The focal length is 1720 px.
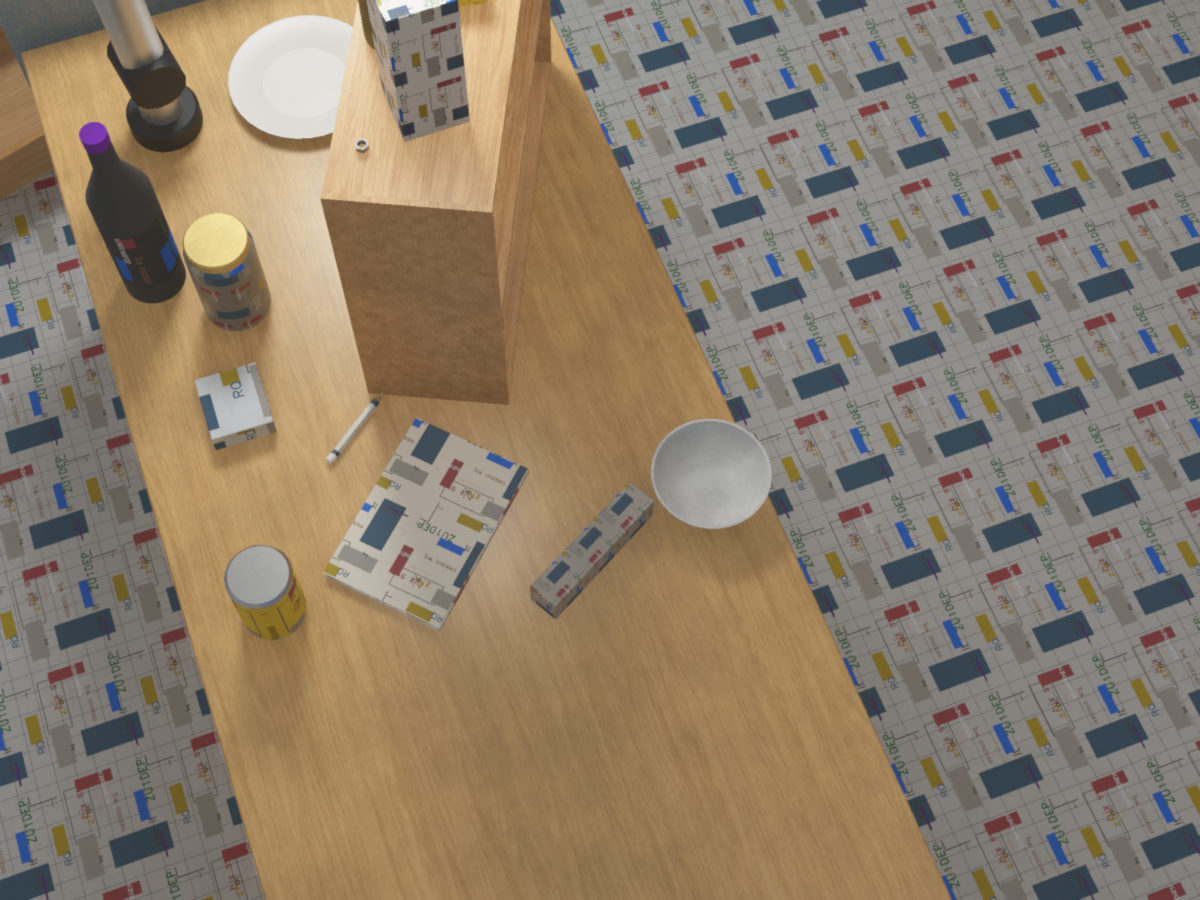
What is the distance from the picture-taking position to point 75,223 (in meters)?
2.166

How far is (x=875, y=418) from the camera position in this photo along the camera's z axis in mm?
2837

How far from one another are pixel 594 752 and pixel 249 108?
95.5 cm

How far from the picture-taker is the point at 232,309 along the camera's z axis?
205.0cm

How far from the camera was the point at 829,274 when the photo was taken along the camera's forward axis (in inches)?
116.26

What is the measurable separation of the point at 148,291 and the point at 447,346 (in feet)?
1.349

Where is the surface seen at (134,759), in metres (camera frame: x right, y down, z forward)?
(-0.697, 0.464, 2.583)

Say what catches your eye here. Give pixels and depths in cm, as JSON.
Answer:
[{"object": "plate", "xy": [291, 75], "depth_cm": 226.2}, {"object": "box", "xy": [592, 550], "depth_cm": 193.9}]

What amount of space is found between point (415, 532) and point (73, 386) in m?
1.107

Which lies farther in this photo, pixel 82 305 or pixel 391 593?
pixel 82 305

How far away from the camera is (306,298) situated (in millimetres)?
2123

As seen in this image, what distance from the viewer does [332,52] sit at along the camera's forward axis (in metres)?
2.277

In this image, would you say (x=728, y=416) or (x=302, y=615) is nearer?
(x=302, y=615)

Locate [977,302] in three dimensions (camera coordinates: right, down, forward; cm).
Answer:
(64.2, -25.1, 293.2)

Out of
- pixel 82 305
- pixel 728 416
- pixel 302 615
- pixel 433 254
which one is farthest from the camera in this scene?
pixel 82 305

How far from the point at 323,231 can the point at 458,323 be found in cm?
36.0

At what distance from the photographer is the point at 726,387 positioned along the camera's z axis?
2.859 m

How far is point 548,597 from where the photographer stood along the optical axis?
191.5 cm
